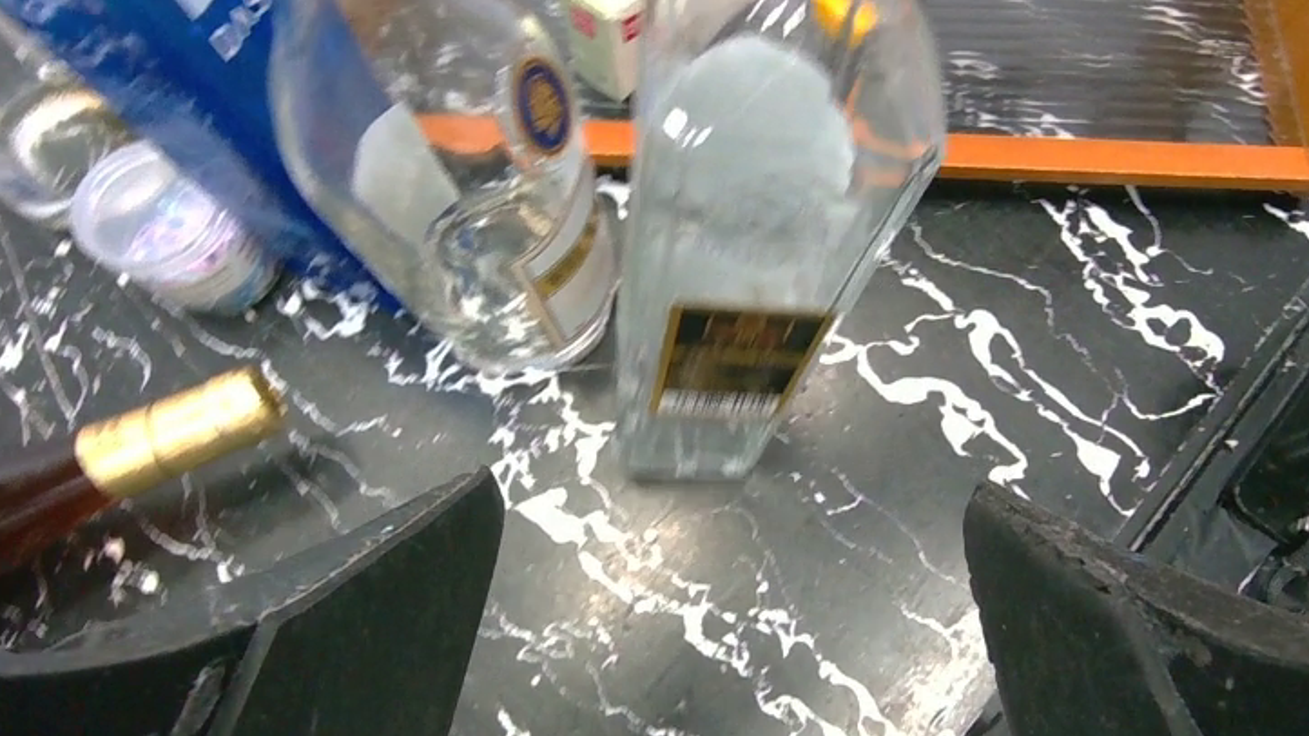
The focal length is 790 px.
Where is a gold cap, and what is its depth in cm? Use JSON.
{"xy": [156, 441], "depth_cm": 28.2}
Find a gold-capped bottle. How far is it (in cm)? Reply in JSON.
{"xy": [49, 483], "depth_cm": 27.6}
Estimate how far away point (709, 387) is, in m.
0.247
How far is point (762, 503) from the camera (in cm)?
33.4
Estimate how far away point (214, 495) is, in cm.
33.1
